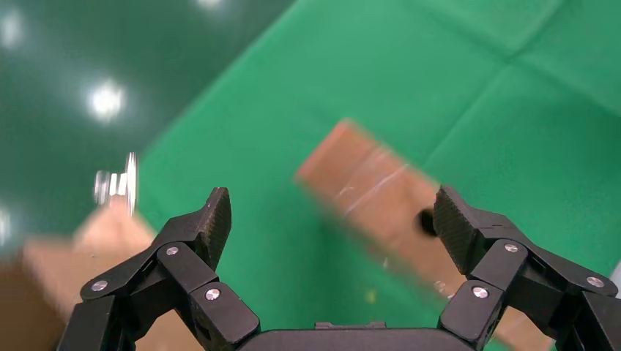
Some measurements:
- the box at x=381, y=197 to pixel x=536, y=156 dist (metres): 0.355
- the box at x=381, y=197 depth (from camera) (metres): 0.209
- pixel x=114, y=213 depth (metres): 0.452
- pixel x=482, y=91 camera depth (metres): 0.460
